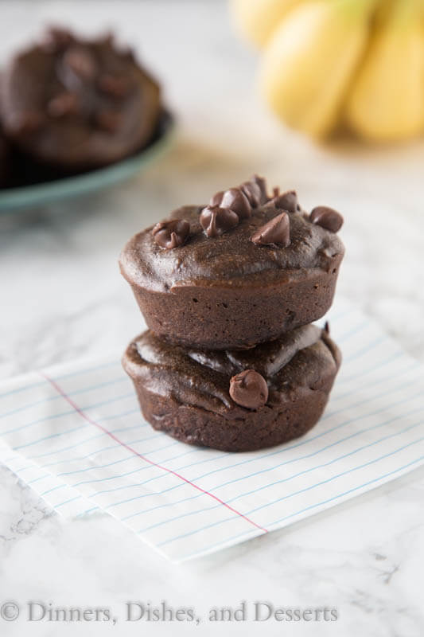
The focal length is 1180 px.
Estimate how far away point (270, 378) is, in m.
0.37
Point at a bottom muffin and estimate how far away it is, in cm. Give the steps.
Location: (234, 388)
Edge pixels: (137, 392), (332, 382)
Span in pixels = sqrt((332 - 137)^2 + (392 - 382)^2) = 195 px
Actual span ≈ 6.2 cm
Distance from the camera = focal length * actual span / span in pixels = 1180 * 6.2 / 195 = 37.5 cm
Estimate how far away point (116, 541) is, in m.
0.34
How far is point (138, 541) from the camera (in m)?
0.34
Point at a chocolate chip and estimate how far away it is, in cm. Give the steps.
Location: (233, 202)
Edge pixels: (215, 194), (250, 209)
Span in pixels = sqrt((250 - 215)^2 + (209 - 194)^2) = 38 px
Actual span ≈ 1.2 cm
Distance from the camera = focal length * actual span / span in pixels = 1180 * 1.2 / 38 = 37.3 cm
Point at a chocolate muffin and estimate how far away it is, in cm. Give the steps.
Location: (235, 269)
Edge pixels: (133, 290), (343, 247)
Span in pixels = sqrt((343 - 133)^2 + (290 - 247)^2) = 214 px
Actual span ≈ 6.6 cm
Distance from the camera = focal length * actual span / span in pixels = 1180 * 6.6 / 214 = 36.4 cm
